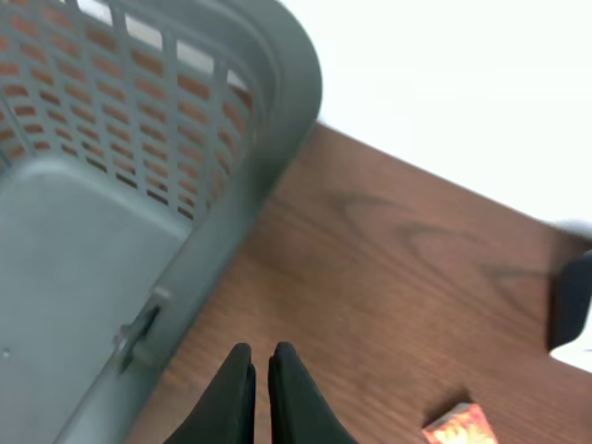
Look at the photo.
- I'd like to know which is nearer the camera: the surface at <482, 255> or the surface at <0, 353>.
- The surface at <0, 353>.
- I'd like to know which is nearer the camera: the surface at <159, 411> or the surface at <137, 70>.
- The surface at <137, 70>.
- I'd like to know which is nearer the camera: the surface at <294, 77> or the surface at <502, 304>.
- The surface at <294, 77>.
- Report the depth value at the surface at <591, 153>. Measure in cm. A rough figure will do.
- 43 cm.
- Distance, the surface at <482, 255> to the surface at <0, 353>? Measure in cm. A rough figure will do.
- 51 cm.
